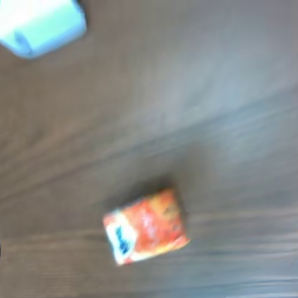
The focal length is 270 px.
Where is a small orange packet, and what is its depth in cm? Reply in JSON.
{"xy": [146, 227], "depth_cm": 26.2}
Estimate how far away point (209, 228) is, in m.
0.276
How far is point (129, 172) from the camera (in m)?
0.294
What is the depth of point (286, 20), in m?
0.259
